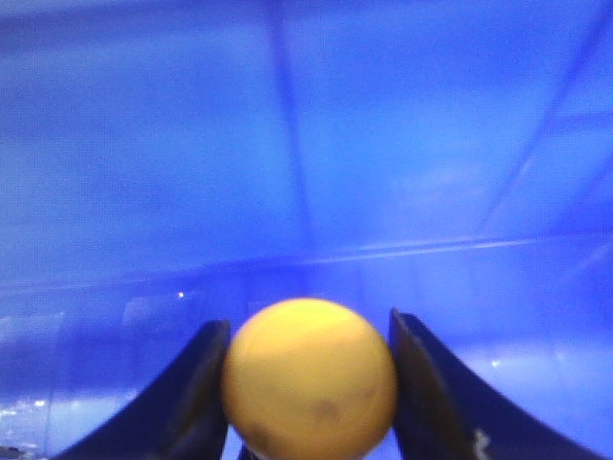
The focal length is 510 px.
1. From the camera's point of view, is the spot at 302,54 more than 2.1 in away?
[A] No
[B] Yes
B
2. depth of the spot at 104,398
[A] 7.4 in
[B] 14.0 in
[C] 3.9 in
A
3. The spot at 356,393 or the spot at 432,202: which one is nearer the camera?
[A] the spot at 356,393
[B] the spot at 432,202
A
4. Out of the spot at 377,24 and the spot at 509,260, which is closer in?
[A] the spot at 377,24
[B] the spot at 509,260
A
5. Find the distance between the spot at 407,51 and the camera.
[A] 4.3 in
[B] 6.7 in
A
